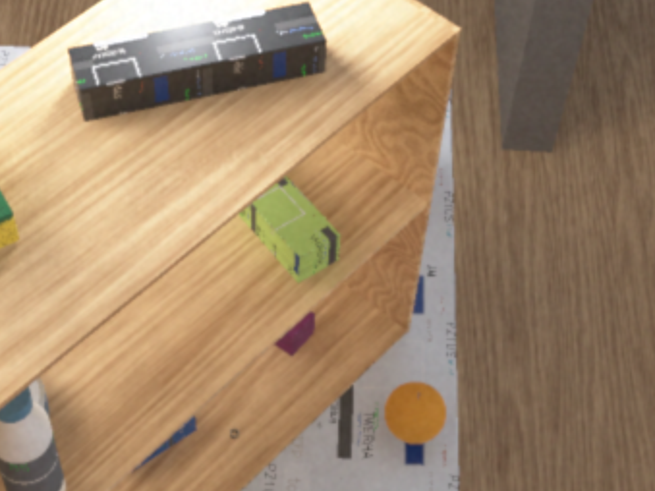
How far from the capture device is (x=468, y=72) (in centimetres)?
255.6

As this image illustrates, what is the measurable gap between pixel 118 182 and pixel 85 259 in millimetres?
73

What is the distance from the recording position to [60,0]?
2.627m

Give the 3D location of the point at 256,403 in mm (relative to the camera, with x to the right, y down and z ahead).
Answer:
(-74, 164, 1376)

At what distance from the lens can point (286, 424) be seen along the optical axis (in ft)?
4.471

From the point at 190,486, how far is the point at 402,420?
0.222m

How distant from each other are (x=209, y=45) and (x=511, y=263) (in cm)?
134.8

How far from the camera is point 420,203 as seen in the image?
49.62 inches

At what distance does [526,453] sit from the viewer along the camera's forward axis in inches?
81.29

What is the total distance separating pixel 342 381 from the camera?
139.6 centimetres

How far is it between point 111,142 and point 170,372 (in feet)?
0.768

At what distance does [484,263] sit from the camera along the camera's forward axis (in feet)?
7.488

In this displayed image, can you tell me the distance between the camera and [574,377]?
2.152 m

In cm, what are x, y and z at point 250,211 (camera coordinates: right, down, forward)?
(-7.1, -3.1, 121.3)

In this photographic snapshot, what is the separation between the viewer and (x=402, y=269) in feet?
4.485

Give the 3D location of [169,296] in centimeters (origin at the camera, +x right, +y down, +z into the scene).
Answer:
(-14.2, 4.6, 118.4)
